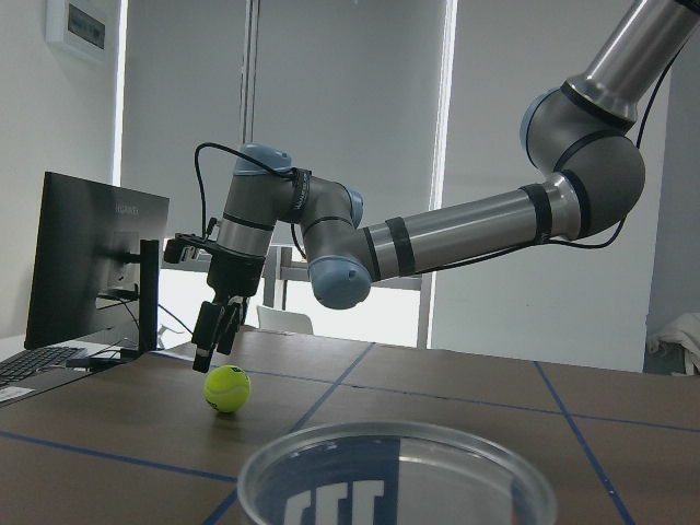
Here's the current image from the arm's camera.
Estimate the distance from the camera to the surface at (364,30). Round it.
8ft
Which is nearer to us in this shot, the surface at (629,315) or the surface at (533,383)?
the surface at (533,383)
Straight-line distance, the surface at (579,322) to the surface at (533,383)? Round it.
5ft
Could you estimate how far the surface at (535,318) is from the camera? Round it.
8ft
